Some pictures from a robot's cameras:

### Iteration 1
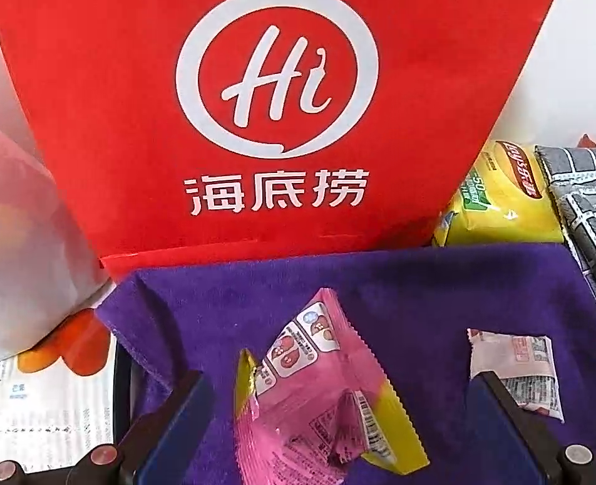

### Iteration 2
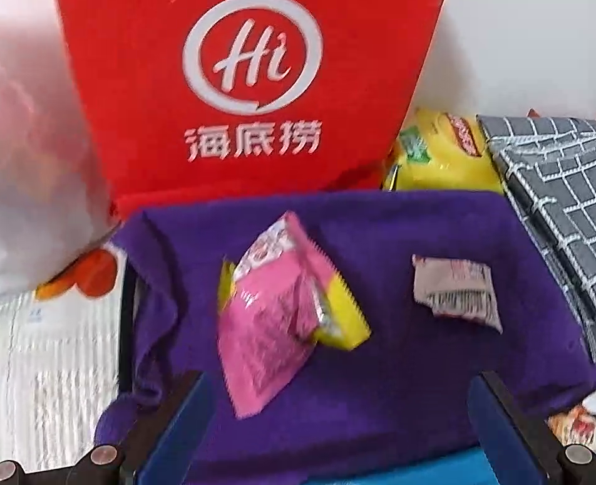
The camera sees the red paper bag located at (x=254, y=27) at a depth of 19.9 centimeters.
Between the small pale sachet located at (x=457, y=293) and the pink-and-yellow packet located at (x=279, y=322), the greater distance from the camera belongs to the small pale sachet.
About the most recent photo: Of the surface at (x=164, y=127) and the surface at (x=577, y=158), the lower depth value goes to the surface at (x=164, y=127).
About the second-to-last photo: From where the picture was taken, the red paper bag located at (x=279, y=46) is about 13.7 centimeters away.
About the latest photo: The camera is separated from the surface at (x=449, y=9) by 32.3 centimeters.
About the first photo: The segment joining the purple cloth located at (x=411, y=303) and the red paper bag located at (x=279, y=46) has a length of 18.6 centimeters.
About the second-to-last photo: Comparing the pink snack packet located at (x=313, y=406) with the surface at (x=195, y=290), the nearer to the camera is the pink snack packet located at (x=313, y=406).
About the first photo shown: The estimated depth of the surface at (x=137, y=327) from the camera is 20.8 centimeters.
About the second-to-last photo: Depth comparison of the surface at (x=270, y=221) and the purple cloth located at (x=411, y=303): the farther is the purple cloth located at (x=411, y=303).
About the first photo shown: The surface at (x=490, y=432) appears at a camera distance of 8.4 centimeters.
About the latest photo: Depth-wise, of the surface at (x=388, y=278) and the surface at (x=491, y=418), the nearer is the surface at (x=491, y=418).
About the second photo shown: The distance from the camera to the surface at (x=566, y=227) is 28.0 centimeters.
